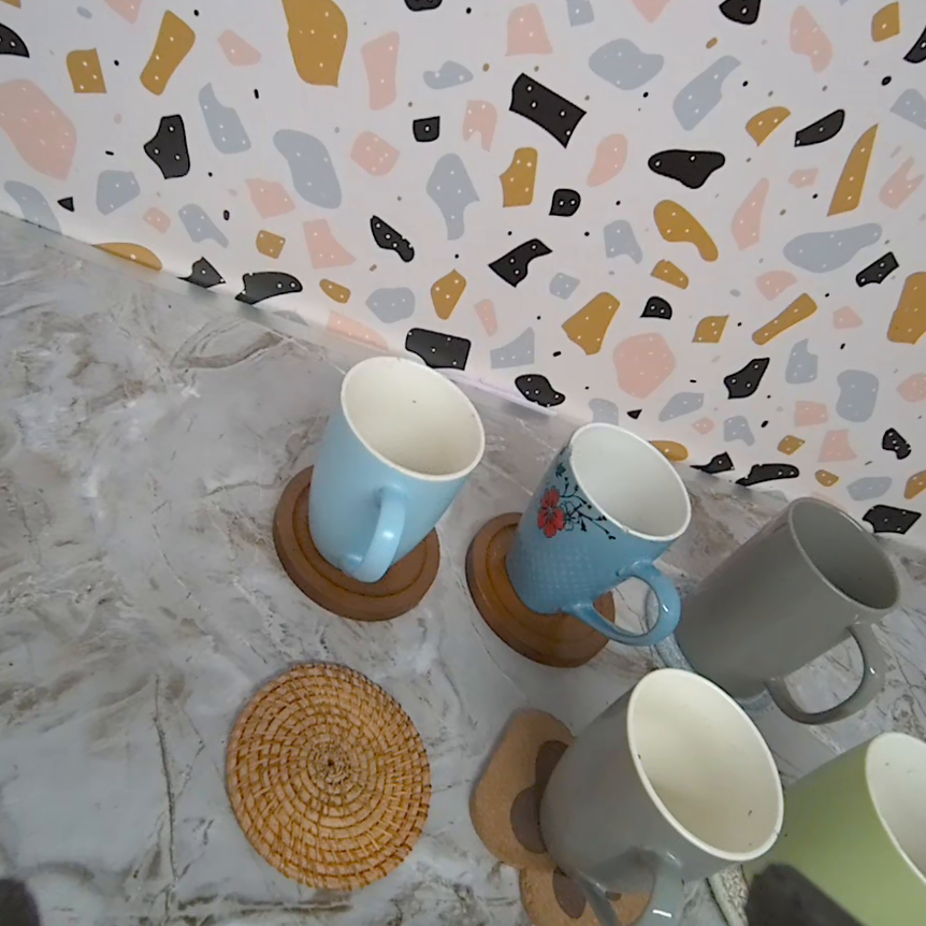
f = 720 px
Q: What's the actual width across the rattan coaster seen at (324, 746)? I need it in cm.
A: about 10.5 cm
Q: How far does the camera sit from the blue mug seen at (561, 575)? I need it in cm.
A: about 43.3 cm
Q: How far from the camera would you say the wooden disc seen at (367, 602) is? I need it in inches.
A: about 16.8 in
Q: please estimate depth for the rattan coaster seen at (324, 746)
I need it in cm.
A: about 37.1 cm
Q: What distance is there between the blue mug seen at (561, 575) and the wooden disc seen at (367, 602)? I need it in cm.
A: about 11.6 cm
